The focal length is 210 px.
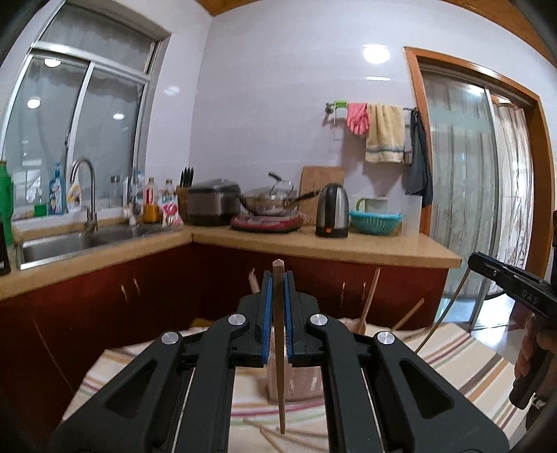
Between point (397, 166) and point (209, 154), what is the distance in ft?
4.333

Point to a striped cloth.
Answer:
(448, 352)

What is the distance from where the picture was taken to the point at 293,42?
118.8 cm

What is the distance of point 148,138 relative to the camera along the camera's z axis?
1.186 m

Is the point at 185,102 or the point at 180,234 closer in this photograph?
the point at 180,234

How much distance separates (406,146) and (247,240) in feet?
3.344

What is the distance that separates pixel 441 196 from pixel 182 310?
174.3cm

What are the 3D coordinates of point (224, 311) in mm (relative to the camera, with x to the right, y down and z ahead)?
(-256, 409, 934)

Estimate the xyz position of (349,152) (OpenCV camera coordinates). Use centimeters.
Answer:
(42.5, -43.7, 119.1)

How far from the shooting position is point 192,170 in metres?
1.241

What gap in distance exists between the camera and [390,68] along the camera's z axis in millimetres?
1002

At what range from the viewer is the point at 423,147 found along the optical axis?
0.953 meters

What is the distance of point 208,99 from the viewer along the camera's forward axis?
148.8 centimetres

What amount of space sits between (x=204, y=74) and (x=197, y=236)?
5.000 feet

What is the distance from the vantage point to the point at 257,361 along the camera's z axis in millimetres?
58

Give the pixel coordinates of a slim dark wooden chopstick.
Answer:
(279, 366)

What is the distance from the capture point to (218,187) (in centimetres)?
105.8

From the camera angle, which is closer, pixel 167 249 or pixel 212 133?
pixel 167 249

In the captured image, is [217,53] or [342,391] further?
[217,53]
